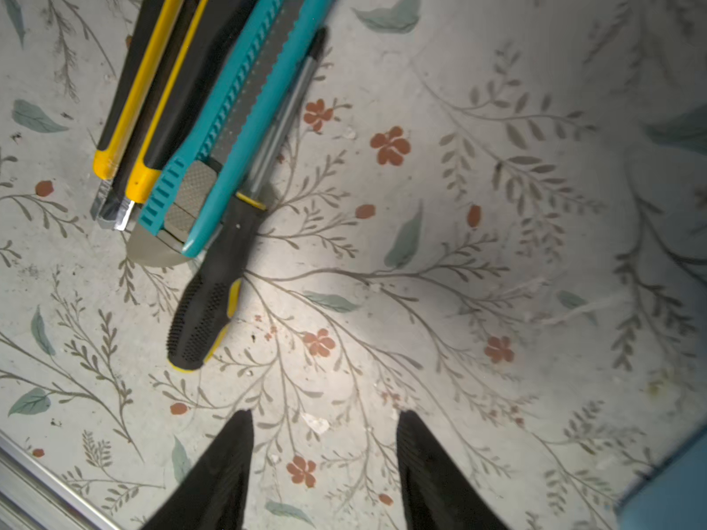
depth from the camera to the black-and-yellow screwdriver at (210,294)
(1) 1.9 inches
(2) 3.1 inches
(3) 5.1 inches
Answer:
3
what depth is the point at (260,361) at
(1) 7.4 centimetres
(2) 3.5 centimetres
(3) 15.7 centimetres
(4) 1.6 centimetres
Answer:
3
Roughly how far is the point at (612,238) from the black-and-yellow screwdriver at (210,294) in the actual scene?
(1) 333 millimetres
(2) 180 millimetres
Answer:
2
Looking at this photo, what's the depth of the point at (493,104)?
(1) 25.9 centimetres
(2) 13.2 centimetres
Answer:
2
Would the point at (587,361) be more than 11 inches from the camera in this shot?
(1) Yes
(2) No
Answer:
2
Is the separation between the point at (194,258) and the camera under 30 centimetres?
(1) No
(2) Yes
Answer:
2
